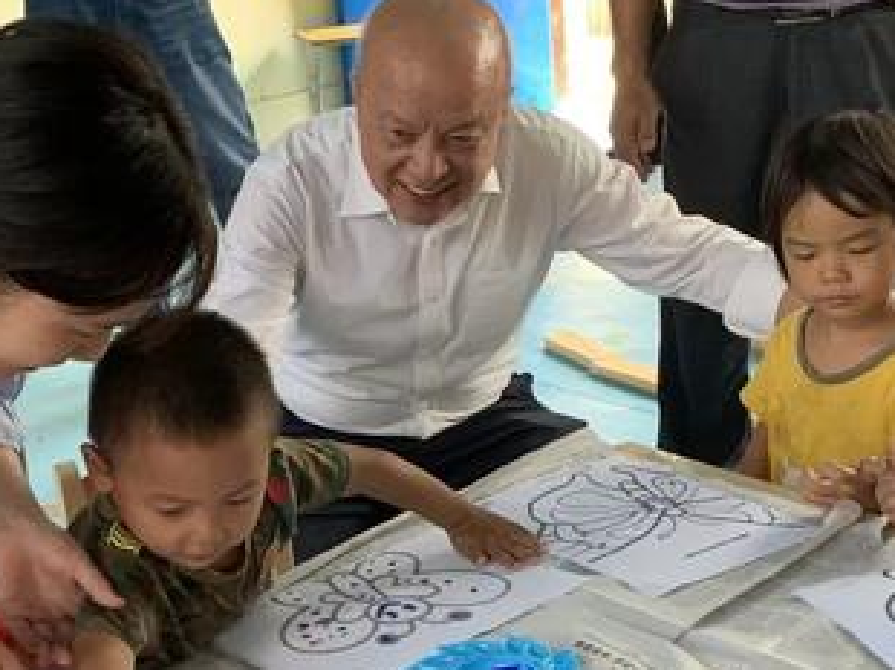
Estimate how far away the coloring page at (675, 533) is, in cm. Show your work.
Endpoints: (484, 498), (824, 523)
Actual size ≈ 30.6 cm
Apparent size = √((824 - 484)² + (523 - 498)²) = 341 px
Focal length ≈ 1620 px
Distance = focal length × actual size / apparent size = 1620 × 30.6 / 341 = 145.4 cm
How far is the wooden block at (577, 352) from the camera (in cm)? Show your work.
Endpoints: (545, 338), (599, 358)
Actual size ≈ 13.1 cm
Apparent size = √((599 - 545)² + (358 - 338)²) = 58 px
Distance = focal length × actual size / apparent size = 1620 × 13.1 / 58 = 365.9 cm
